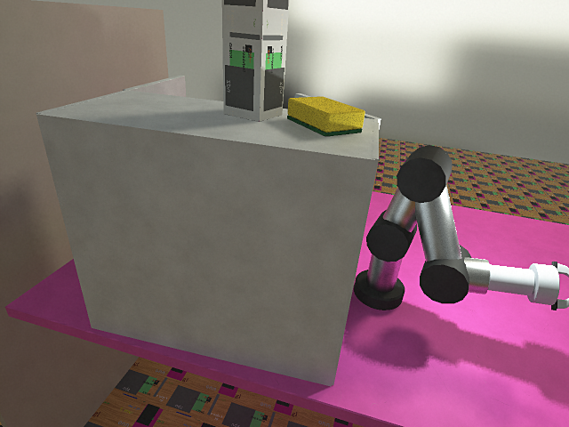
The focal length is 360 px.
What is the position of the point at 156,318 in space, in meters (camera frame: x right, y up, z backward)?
(-0.235, -0.193, -0.660)

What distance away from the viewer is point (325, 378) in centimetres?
63.0

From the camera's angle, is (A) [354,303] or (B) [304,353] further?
(A) [354,303]

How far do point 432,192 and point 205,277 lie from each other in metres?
0.428

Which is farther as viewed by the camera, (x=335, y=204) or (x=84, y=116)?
(x=84, y=116)

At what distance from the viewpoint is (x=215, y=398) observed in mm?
1462

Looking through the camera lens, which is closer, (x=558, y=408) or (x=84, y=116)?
(x=84, y=116)

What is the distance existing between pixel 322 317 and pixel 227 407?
1.094 m

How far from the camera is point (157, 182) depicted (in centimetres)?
52.4

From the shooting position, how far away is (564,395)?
0.652 meters

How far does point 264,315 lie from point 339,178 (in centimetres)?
27.3

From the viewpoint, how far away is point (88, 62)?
104.5 centimetres

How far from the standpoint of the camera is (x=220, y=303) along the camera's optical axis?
1.988ft

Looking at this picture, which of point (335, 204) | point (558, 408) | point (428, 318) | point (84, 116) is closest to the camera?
point (335, 204)

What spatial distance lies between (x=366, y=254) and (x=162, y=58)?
1.054m

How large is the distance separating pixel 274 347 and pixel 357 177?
0.343 m

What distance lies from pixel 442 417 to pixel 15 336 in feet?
3.492

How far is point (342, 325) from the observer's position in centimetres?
56.7

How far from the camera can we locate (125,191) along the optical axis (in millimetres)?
544

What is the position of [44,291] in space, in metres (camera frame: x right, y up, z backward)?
(-0.532, -0.172, -0.798)

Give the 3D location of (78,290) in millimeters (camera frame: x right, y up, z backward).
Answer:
(-461, -172, -808)

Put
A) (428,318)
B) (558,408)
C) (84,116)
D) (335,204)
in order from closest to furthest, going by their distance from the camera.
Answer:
1. (335,204)
2. (84,116)
3. (558,408)
4. (428,318)

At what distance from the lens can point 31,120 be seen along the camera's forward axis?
0.909 metres
